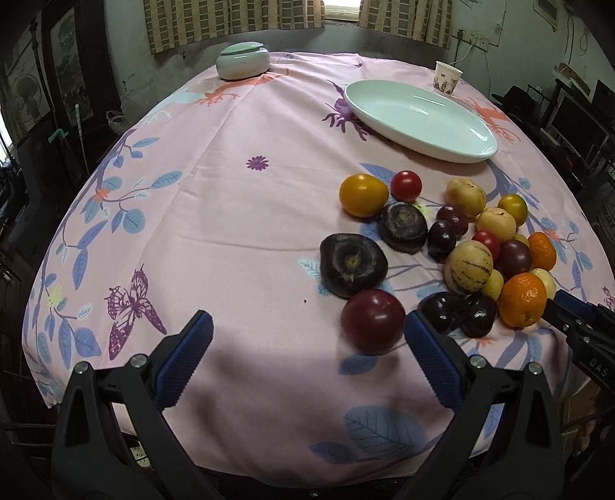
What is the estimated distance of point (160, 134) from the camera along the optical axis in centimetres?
29.5

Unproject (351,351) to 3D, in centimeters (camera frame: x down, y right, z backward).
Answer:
(6.7, 2.7, -13.5)

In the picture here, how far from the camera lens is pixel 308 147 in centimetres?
26.2

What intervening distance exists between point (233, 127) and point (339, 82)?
11.00 inches

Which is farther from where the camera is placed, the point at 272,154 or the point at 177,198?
the point at 272,154

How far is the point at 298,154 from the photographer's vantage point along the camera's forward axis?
25.4 cm

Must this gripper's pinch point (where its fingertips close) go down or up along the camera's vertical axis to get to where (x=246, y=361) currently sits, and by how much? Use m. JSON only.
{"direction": "down", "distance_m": 0.038}

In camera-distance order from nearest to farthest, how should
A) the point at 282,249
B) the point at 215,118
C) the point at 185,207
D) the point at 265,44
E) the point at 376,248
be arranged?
the point at 376,248
the point at 282,249
the point at 185,207
the point at 215,118
the point at 265,44

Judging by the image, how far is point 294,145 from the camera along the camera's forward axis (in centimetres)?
26.4

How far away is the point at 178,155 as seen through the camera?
0.849 feet

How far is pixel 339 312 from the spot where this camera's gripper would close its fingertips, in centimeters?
3.4

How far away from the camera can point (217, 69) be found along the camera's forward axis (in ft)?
1.43

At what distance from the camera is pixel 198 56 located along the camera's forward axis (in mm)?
874

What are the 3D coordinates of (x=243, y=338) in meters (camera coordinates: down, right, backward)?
(0.061, -0.041, -0.140)

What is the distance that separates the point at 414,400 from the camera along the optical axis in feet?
0.35

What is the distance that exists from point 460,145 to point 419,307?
11.26 inches

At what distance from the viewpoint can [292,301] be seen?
159 millimetres

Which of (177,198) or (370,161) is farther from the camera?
(370,161)

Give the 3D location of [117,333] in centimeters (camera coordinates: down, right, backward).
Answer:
(6.7, -14.3, -12.5)

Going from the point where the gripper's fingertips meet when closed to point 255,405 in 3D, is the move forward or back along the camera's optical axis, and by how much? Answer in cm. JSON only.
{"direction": "back", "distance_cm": 2.1}

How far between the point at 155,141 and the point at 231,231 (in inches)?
9.52

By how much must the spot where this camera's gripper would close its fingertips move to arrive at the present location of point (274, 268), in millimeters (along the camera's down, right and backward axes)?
(-17, -24, -43)

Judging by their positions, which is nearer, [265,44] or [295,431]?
[295,431]

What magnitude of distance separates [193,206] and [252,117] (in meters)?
0.19

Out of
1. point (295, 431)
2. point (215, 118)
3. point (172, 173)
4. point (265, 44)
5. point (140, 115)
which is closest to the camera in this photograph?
point (295, 431)

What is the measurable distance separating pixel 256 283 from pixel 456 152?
250 millimetres

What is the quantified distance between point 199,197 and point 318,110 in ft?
0.73
